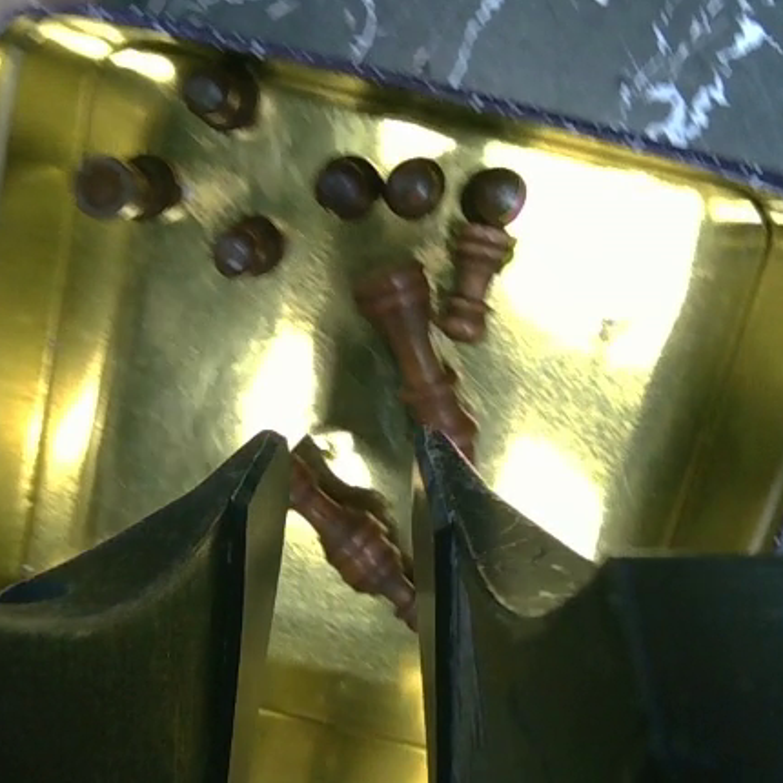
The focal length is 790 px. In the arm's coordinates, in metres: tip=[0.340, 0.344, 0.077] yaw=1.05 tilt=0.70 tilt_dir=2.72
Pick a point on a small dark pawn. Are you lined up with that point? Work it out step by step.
Small dark pawn: pixel (494, 192)
Where the gripper would land, going straight down: (368, 384)
Gap right in the image ≈ 0.029 m
Gap up in the image ≈ 0.048 m
Image right, in the arm's axes = (cos(yaw), sin(yaw)) = (cos(1.05), sin(1.05)) = (0.498, 0.867)
Image up, in the arm's axes = (-sin(yaw), cos(yaw)) = (-0.867, 0.498)
Move = gap right × image right + gap up × image up = 0.029 × (0.498, 0.867) + 0.048 × (-0.867, 0.498) = (-0.027, 0.049) m
New position = tip + move = (0.340, 0.344) + (-0.027, 0.049) = (0.313, 0.393) m
Distance to move = √((-0.027)² + 0.049²) = 0.056 m
Lined up (within 0.02 m)? 0.056 ≥ 0.02, so no
